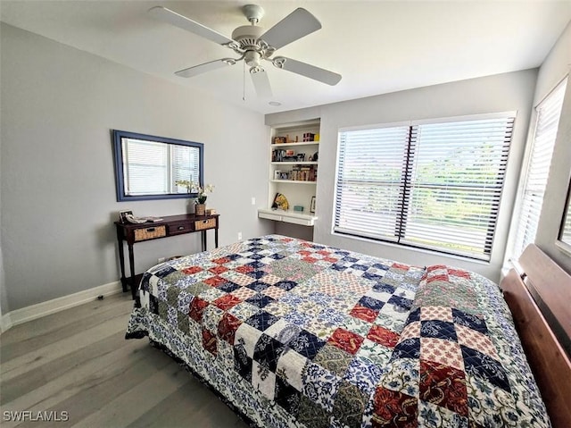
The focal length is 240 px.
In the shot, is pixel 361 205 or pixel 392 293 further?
pixel 361 205

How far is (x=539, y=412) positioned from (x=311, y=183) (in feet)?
11.7

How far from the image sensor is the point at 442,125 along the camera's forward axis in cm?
278

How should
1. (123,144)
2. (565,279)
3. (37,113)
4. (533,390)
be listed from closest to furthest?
(533,390), (565,279), (37,113), (123,144)

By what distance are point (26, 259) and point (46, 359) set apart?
988 mm

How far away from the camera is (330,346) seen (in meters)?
1.04

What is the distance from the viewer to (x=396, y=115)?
3.03 m

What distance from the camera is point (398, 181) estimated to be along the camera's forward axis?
3.17 m

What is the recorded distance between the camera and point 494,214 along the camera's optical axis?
2580 millimetres

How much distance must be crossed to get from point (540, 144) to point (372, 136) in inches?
65.3

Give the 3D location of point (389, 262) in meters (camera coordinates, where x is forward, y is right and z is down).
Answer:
(2.15, 0.94, 0.43)

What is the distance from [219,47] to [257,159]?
2.26 meters

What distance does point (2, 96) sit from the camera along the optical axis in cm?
194

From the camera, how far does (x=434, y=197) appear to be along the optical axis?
291 centimetres

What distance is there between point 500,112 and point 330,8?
2.10m

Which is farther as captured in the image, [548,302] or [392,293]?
[392,293]

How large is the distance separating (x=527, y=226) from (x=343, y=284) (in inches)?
73.4

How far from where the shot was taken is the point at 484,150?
8.48 feet

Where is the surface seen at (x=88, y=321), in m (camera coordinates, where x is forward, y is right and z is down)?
(2.22, -1.83, 0.99)

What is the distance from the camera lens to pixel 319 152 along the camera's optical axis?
3.76 m

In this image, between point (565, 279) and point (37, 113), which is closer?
point (565, 279)

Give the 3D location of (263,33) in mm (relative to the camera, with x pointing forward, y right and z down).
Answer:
(1569, -144, -1185)

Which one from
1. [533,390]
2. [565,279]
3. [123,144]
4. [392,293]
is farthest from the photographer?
[123,144]
